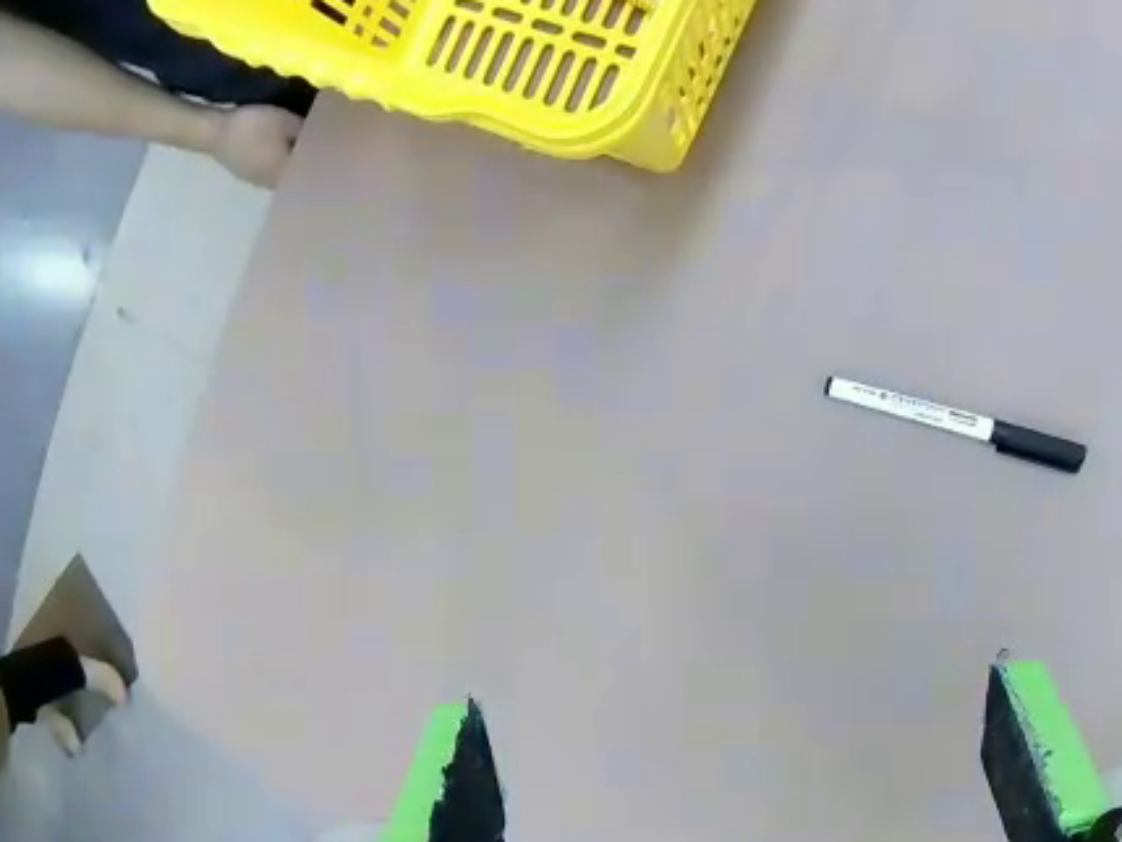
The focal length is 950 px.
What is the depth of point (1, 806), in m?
1.727
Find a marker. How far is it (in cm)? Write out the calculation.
Pixel: (1023, 443)
Edge pixels: (826, 385), (1085, 461)
Apparent span = √((1085 - 826)² + (461 - 385)²) = 270 px
True span ≈ 13.9 cm
Depth = focal length · true span / apparent span = 950 · 13.9 / 270 = 48.9 cm
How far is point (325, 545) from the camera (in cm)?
54.4
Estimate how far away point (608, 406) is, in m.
0.507
